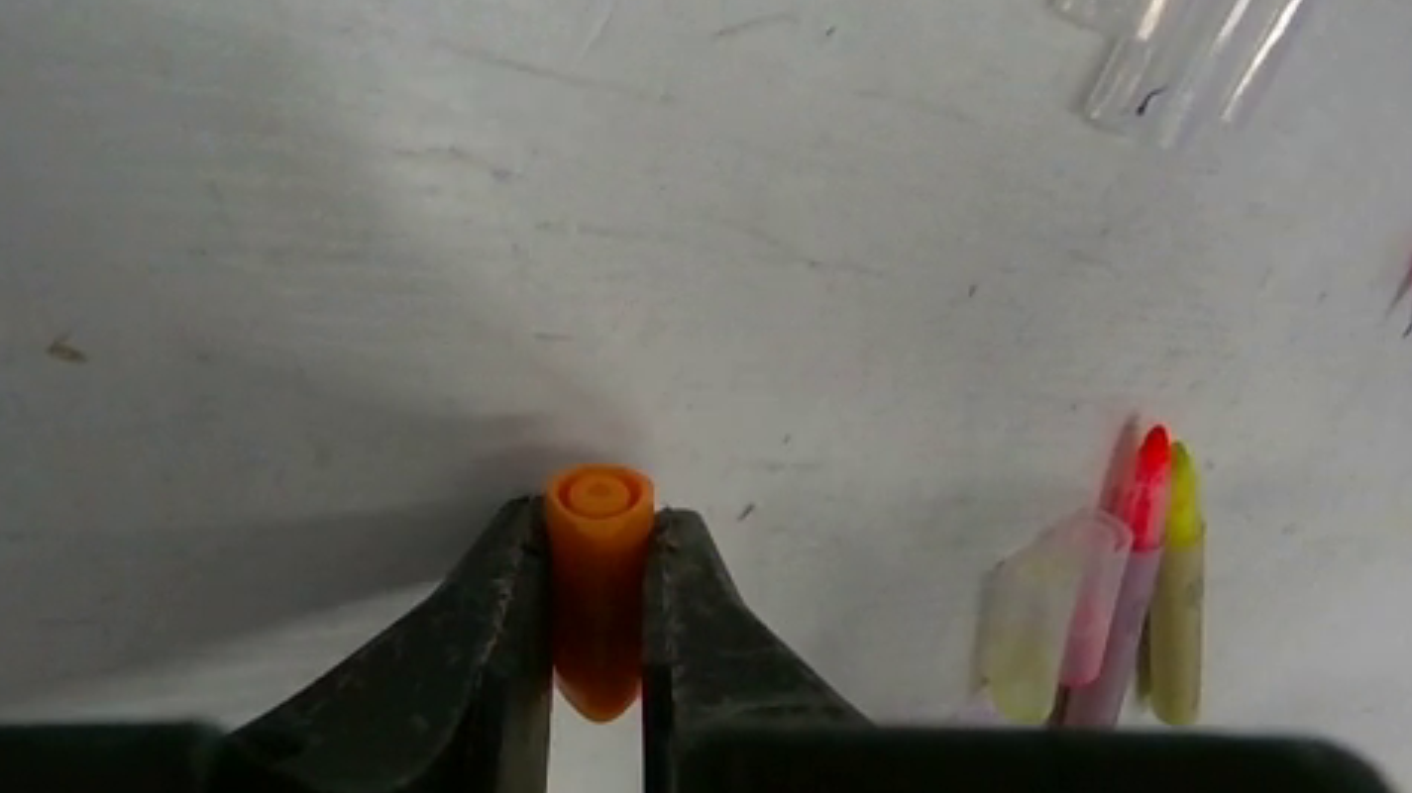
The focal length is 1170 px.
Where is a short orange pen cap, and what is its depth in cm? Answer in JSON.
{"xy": [598, 542], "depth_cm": 13.3}
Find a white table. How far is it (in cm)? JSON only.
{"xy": [319, 126], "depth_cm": 11.0}
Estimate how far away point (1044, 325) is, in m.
0.184
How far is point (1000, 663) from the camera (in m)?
0.232
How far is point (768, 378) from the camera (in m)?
0.159
